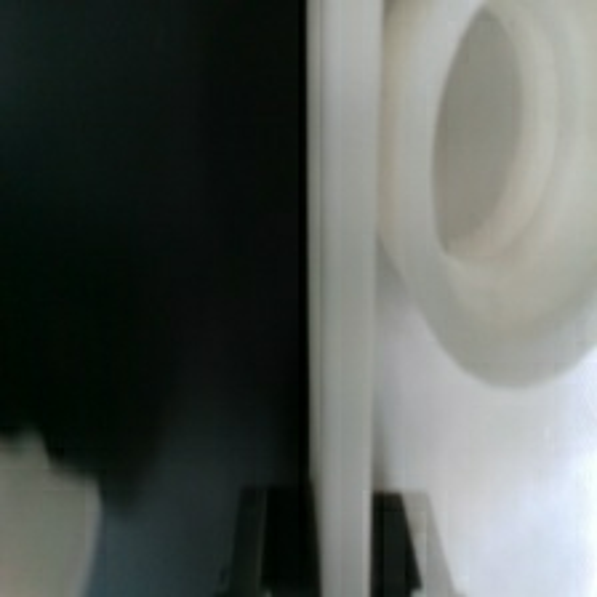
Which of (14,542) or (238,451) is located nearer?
(14,542)

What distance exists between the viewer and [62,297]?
79mm

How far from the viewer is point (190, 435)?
86mm

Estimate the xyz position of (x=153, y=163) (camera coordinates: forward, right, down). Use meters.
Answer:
(0.077, -0.027, -0.013)

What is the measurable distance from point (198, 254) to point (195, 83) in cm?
1.8

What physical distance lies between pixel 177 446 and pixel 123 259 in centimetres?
2.4

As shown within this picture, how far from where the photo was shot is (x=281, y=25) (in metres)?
0.075

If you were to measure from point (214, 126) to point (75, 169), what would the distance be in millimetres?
25

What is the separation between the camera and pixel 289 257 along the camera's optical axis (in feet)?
0.277

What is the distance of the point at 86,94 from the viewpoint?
74 millimetres

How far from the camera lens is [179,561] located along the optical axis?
91 mm

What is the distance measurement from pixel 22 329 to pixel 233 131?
0.148 ft

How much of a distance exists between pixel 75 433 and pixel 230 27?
0.054m

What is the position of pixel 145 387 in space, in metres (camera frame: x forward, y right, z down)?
(0.084, -0.031, 0.011)

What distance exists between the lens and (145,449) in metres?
0.086

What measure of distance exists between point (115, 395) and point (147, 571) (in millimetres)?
24

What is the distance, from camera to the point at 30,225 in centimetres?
7.7

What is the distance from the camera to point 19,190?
0.076m

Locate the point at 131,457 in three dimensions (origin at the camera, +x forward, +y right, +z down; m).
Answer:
(0.086, -0.035, 0.019)
